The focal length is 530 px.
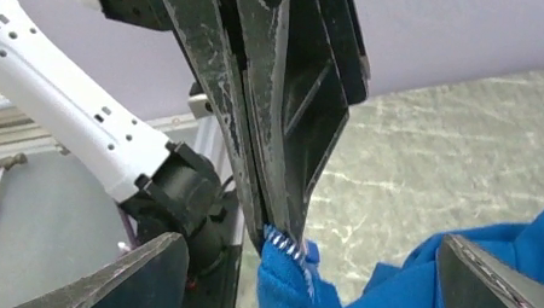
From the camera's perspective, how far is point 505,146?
2.022ft

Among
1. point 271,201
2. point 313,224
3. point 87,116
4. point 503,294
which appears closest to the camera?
point 503,294

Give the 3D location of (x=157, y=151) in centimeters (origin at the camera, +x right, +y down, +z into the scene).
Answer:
(-10.4, -0.2, 50.2)

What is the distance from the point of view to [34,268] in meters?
0.666

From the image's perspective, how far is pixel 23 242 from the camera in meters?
0.708

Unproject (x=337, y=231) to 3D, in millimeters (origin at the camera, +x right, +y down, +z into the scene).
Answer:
(76, 88, 588)

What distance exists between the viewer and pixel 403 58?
2.414ft

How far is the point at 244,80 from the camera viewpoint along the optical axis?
17.0 centimetres

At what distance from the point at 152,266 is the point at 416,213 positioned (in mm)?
494

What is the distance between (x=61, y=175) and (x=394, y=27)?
51.9 cm

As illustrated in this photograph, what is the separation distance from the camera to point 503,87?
27.53 inches

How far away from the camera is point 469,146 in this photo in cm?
63.3

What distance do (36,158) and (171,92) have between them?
0.754 ft

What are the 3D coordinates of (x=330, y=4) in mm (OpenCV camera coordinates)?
(22, -55, 195)

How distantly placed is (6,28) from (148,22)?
203mm

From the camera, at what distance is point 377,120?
2.354 feet

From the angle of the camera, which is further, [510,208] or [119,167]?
[510,208]

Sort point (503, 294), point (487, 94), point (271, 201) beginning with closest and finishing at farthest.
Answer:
point (503, 294) → point (271, 201) → point (487, 94)

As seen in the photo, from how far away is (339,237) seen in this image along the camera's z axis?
1.906 ft

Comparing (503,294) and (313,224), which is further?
(313,224)

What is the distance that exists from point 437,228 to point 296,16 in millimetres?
421

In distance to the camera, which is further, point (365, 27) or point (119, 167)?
point (365, 27)

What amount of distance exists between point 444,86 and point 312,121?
0.588 m
